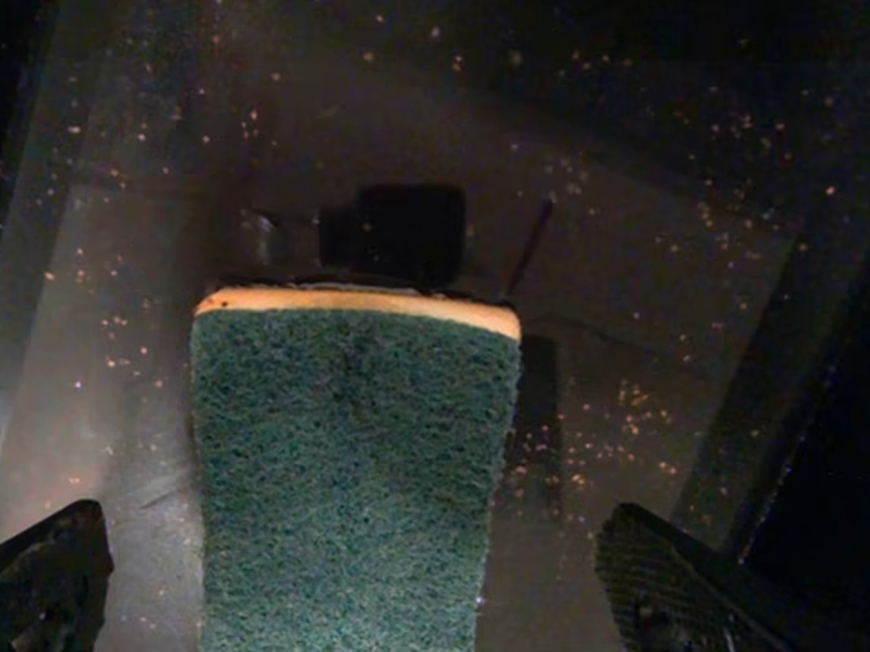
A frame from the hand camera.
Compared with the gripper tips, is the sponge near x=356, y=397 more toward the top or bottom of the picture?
Top.
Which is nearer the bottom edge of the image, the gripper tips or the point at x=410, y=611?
The point at x=410, y=611.
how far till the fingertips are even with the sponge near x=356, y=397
1.9 centimeters.
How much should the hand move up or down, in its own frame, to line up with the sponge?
Up by 1.5 centimeters.
